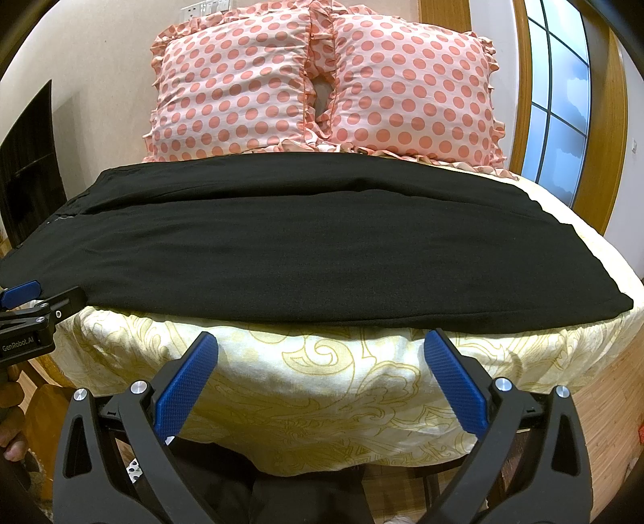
depth of point (347, 208)
(A) 4.4 inches
(B) 8.6 inches
(C) 6.1 inches
B
point (298, 339) further from lens than point (353, 85)
(A) Yes
(B) No
B
Relative to point (207, 308), how far back does point (265, 272) sit?
(A) 1.5 inches
(B) 1.0 inches
B
